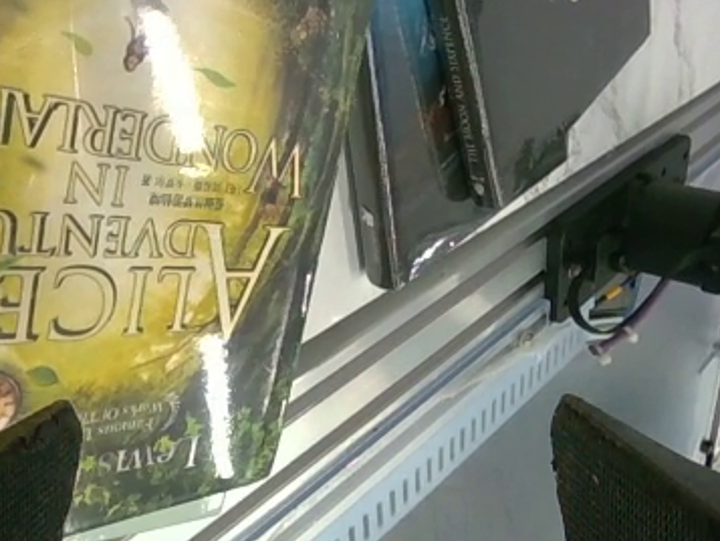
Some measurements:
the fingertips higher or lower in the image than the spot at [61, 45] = lower
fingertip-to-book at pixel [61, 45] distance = 9.1 centimeters
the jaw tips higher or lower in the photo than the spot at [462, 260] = lower
